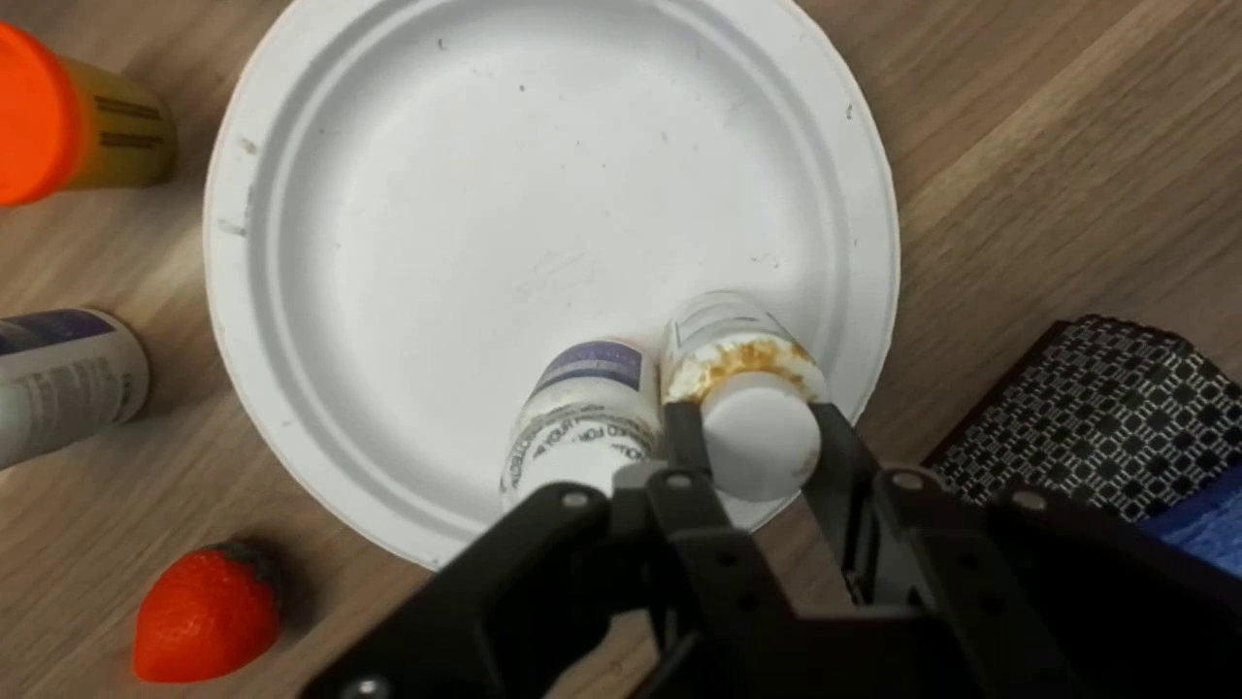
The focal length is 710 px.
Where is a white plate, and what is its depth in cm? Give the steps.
Pixel: (525, 176)
Edge pixels: (207, 284), (899, 284)
Size in pixels = 899 - 207 = 692 px
Real size: about 22.2 cm
Depth = focal length * real size / size in pixels = 710 * 22.2 / 692 = 22.8 cm
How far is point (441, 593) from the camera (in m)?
0.10
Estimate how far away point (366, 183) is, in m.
0.24
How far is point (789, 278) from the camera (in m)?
0.23
